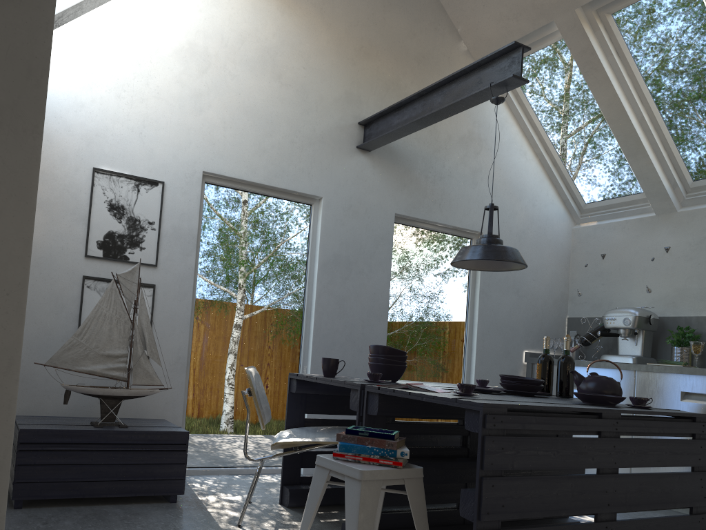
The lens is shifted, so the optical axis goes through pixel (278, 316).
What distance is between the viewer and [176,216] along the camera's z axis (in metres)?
4.14

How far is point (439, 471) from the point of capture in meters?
3.01

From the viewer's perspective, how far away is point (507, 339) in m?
5.53

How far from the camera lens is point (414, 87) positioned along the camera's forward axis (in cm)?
509

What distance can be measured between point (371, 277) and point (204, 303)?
1406 millimetres

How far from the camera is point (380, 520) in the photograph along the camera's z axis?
2.97 metres

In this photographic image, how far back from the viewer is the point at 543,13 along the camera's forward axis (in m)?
4.68

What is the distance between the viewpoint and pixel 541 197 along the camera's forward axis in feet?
18.9

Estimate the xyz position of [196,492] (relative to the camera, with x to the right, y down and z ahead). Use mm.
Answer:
(-519, 1091, 3746)

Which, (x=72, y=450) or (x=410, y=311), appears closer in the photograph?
(x=72, y=450)

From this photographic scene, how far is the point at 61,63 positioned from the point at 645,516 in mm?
4887

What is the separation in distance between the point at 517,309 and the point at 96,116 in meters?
3.97

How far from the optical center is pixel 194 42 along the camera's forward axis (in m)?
4.21

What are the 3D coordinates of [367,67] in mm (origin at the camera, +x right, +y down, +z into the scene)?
(743, -2006, 4871)

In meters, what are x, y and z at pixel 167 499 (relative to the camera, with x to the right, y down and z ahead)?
(-0.65, 1.06, 3.48)

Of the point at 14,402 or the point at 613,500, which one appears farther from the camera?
the point at 613,500

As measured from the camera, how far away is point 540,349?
18.8 ft

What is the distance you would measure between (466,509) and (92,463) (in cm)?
196

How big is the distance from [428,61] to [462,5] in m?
0.53

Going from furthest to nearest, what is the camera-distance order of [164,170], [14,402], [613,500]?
[164,170] > [613,500] > [14,402]

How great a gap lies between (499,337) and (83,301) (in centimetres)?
365

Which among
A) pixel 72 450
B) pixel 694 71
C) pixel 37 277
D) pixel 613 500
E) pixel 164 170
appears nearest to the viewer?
pixel 613 500

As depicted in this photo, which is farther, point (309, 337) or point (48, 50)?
point (309, 337)
